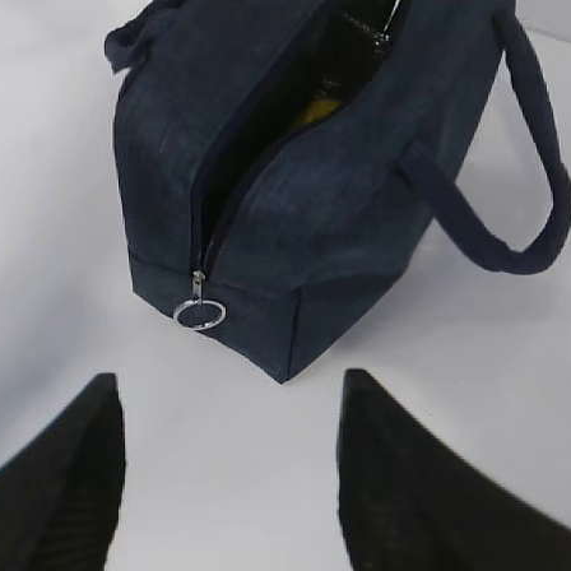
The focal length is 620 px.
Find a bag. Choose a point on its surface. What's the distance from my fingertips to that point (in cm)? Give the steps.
Where the fingertips would meet: pixel (226, 414), depth ≈ 12.1 cm
Bag: pixel (357, 191), depth ≈ 26.8 cm
Forward = object depth - fingertip depth = 26.8 - 12.1 = 14.7 cm
Right of the fingertips ≈ 5.5 cm
Down from the fingertips ≈ -6.5 cm
Total distance = √(forward² + right² + down²) = √(14.7² + 5.5² + (-6.5)²) = 17.0 cm
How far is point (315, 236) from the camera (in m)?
0.277
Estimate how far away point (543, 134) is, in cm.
33.7
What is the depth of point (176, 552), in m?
0.351
